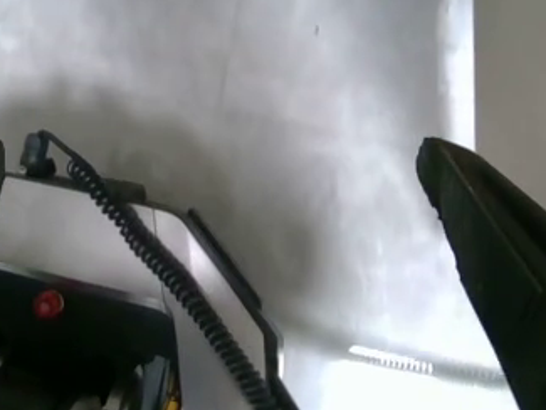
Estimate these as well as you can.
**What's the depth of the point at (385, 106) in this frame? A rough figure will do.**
80 centimeters

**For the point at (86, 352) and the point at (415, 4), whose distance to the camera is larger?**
the point at (415, 4)

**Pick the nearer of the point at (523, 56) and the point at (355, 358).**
the point at (523, 56)

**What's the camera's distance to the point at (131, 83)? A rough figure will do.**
80 centimeters

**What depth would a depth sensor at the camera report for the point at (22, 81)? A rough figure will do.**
81 centimeters

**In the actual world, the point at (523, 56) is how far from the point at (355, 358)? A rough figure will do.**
47 centimeters

